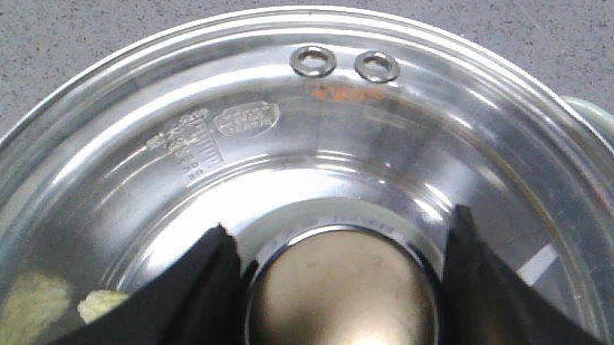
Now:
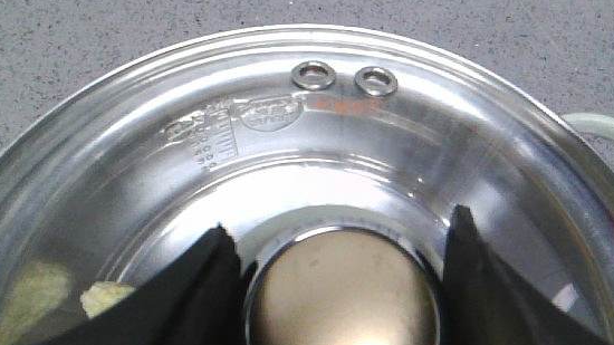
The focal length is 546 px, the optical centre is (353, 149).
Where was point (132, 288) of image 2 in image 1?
[126, 295]
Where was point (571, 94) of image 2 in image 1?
[558, 76]
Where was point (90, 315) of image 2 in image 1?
[87, 322]
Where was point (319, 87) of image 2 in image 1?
moved
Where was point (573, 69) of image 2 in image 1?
[560, 52]
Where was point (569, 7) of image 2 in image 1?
out of view
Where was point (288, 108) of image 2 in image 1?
moved
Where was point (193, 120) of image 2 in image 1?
moved
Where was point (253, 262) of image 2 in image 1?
on the gripper
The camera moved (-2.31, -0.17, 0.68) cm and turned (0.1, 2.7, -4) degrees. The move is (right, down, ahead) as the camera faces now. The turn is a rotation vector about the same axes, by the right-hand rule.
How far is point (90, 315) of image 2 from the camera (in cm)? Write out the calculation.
In image 1: (87, 322)
Lens distortion: small
Corrected for the turn = (87, 322) rotated by (-0.1, -2.7, 4) degrees = (42, 307)
Shift in x = 42 - 90 = -48 px
Pixels from centre = 42 - 353 = -311 px
Depth = (focal length * move right - pixels from centre * move ahead) / shift = (546 * (-2.31) - (-311) * 0.68) / (-48) = (-1261.26 - (-211.48)) / (-48) = -1049.78 / (-48) = 21.9 cm
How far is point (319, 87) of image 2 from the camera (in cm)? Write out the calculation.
In image 1: it moved, so can't triangulate
Depth by eye: about 21.2 cm
